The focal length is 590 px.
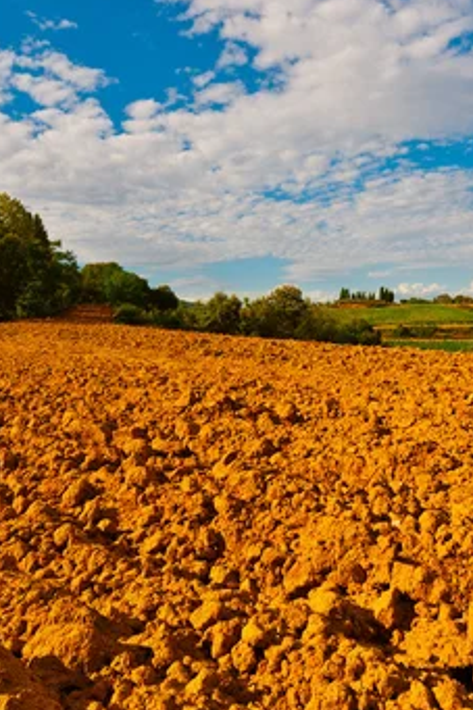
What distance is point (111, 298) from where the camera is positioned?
3489 cm

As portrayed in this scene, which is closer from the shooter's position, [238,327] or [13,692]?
[13,692]

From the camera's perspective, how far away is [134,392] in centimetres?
797

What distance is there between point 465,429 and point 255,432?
2113 millimetres

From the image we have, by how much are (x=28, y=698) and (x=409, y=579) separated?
2.14 meters

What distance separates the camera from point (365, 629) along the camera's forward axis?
322cm

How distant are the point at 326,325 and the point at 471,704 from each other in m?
31.2

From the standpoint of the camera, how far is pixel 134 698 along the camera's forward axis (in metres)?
2.82

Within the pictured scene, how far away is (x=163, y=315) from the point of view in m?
29.5

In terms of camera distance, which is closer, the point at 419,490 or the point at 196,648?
the point at 196,648

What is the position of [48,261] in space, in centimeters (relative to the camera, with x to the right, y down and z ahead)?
(-905, -454, 2980)

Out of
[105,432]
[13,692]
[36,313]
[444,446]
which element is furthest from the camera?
[36,313]

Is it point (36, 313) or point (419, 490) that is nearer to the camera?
point (419, 490)

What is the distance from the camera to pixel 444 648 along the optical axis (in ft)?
9.88

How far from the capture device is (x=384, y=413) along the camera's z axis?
6342mm

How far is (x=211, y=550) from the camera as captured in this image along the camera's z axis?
4.14 m

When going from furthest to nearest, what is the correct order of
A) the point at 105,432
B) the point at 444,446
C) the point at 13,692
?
the point at 105,432, the point at 444,446, the point at 13,692

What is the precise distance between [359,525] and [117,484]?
2232 mm

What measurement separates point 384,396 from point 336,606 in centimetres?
409

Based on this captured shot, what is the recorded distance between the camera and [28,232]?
30.1 m

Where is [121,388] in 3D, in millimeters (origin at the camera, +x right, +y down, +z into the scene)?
(-1563, 476, 8355)

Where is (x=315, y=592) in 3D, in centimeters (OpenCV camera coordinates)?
(49, 145, 353)

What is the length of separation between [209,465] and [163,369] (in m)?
4.38
